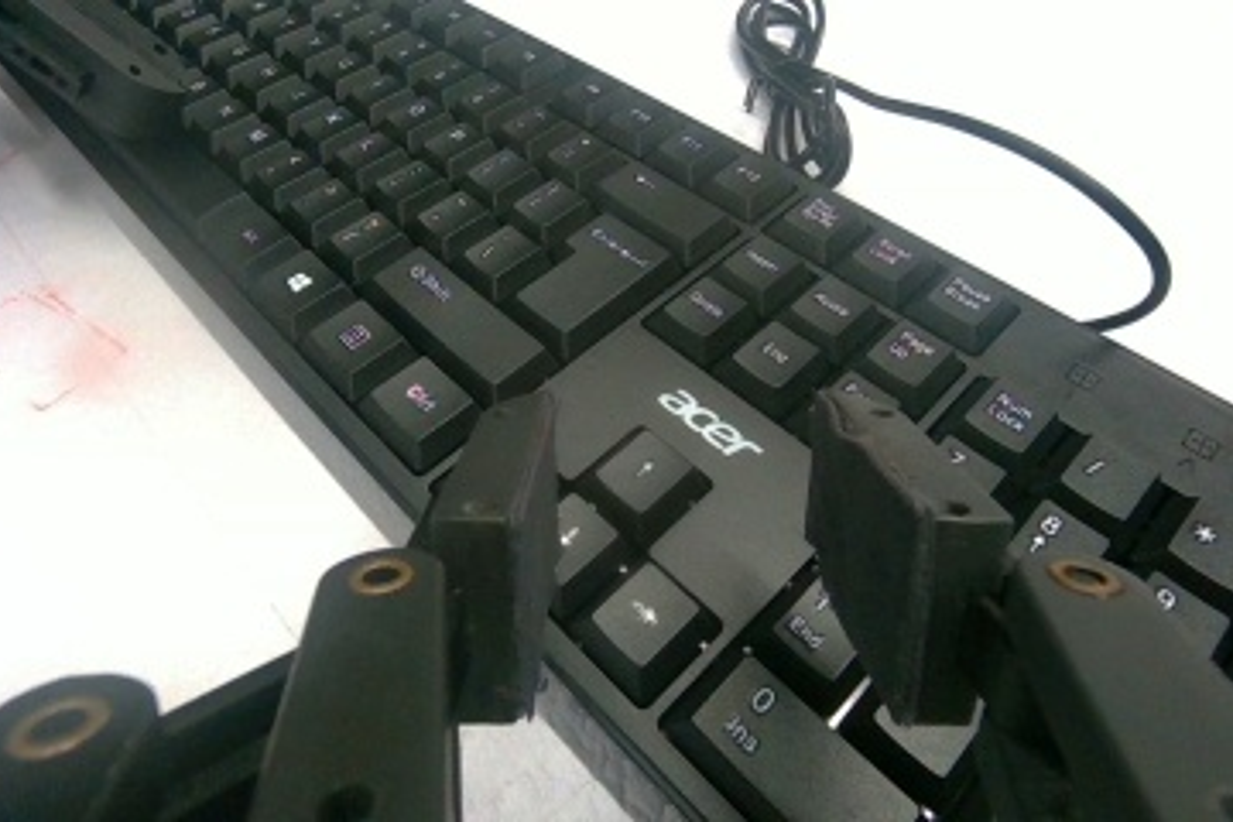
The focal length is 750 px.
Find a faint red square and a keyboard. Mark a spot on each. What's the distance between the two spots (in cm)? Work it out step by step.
Faint red square: at (29, 344), depth ≈ 18.7 cm
Keyboard: at (470, 231), depth ≈ 17.8 cm
Difference across the image ≈ 11.7 cm
Depth difference = 18.7 - 17.8 = 0.9 cm
Straight-line distance = √(difference across the image² + depth difference²) = √(11.7² + 0.9²) = 11.7 cm
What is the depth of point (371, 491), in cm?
15.2
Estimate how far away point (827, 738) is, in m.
0.11
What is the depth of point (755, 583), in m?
0.13
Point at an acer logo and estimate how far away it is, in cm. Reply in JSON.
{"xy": [717, 433], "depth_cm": 14.4}
